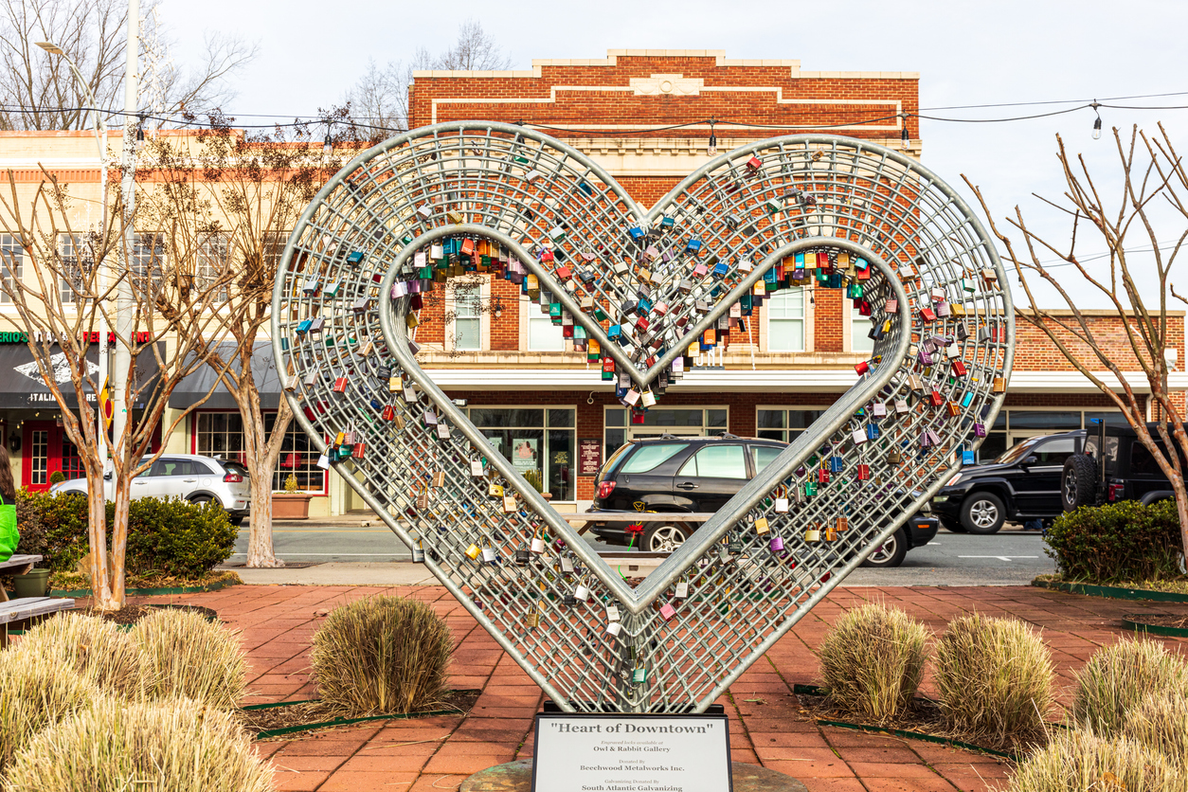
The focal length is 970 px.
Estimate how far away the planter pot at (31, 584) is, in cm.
692.2
